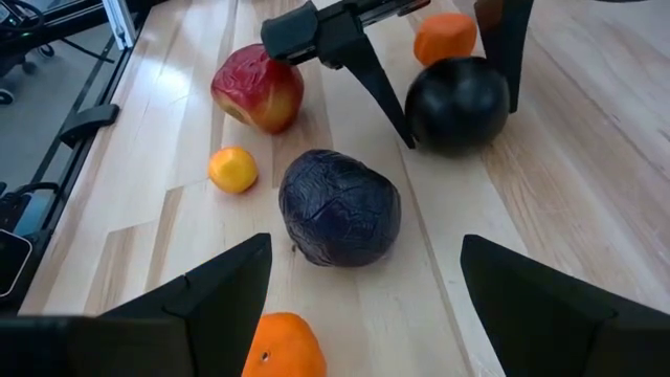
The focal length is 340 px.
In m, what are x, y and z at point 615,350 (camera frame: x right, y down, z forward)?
(0.045, 0.026, 0.055)

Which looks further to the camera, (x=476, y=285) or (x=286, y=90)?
(x=286, y=90)

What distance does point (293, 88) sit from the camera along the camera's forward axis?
242 millimetres

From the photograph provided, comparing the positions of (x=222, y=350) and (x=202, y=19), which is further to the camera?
(x=202, y=19)

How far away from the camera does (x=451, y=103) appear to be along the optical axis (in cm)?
17.8

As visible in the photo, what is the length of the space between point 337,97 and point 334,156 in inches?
4.71

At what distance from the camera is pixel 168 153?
285 mm

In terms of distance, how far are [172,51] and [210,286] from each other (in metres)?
0.407

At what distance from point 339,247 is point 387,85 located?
0.100 metres

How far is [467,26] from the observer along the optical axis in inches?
9.26

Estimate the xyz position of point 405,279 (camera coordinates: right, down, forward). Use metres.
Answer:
(0.036, 0.045, 0.174)

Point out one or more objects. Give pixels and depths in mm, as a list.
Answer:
- purple fruit (340, 207): 149 mm
- orange fruit (277, 351): 141 mm

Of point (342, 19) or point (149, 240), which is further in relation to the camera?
point (149, 240)

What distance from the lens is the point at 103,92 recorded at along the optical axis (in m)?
0.375

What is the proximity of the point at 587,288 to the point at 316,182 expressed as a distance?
4.17 inches

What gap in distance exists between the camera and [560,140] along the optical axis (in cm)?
19.7

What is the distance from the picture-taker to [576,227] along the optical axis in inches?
6.59

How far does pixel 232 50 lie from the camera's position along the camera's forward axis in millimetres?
359
